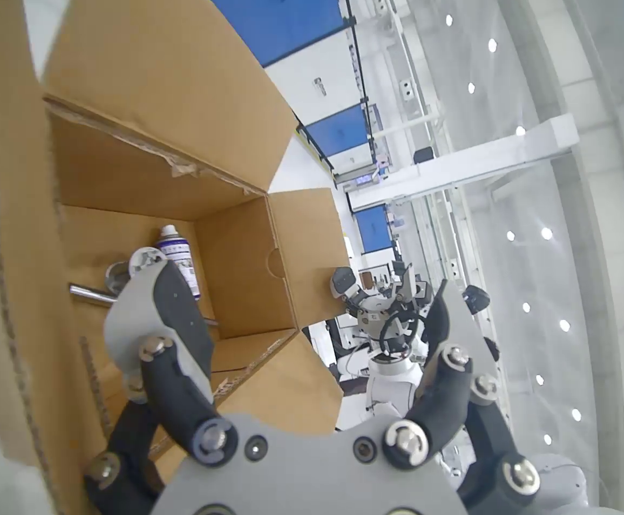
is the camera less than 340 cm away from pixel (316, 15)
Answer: Yes
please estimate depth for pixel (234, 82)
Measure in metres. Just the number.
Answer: 0.246
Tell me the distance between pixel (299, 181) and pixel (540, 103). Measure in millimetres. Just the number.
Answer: 4023
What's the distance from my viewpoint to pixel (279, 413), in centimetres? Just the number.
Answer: 26.1
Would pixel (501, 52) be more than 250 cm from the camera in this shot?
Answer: Yes
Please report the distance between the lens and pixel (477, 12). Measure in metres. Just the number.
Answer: 4.359
